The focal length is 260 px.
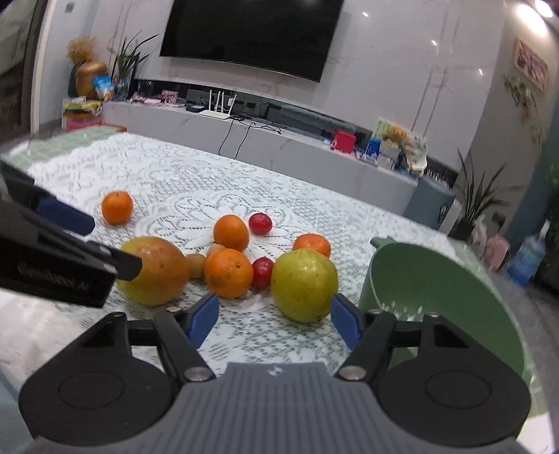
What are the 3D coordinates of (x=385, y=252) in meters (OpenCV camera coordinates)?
(0.107, 0.026, 0.252)

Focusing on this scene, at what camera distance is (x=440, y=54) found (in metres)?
1.277

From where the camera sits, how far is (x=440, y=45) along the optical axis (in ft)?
4.091

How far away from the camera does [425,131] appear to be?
157.3 centimetres

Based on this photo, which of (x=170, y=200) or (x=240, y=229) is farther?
(x=170, y=200)

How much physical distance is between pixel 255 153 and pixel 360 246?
4.401ft

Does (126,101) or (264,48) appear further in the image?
(126,101)

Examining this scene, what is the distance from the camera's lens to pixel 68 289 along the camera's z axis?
0.074 metres

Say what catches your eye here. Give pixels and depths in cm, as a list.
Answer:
- colander (438, 290): 27.6 cm
- green apple (303, 285): 22.3 cm

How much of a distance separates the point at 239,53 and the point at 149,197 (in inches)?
62.42

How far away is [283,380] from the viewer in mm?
53

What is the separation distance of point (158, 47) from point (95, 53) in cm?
78.9

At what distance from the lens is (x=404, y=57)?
1362 millimetres

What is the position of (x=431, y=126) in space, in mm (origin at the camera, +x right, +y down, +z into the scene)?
(1080, -719, 1547)

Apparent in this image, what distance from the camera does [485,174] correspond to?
1552 millimetres

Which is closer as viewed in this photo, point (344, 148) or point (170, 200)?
point (170, 200)

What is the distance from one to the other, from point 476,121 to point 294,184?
5.928ft

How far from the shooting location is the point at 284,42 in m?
1.402
